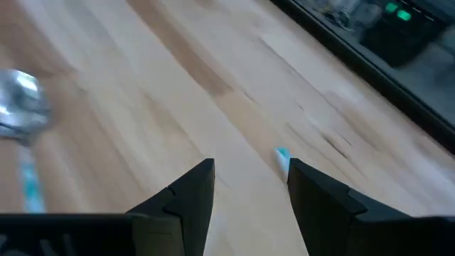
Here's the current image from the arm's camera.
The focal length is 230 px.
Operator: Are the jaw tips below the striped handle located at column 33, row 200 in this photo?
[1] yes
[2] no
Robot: 2
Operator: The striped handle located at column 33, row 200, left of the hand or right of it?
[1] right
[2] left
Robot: 2
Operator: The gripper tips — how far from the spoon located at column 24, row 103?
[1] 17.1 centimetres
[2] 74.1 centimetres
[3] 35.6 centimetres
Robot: 1
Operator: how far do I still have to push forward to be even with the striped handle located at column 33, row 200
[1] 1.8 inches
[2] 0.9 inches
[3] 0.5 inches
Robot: 2
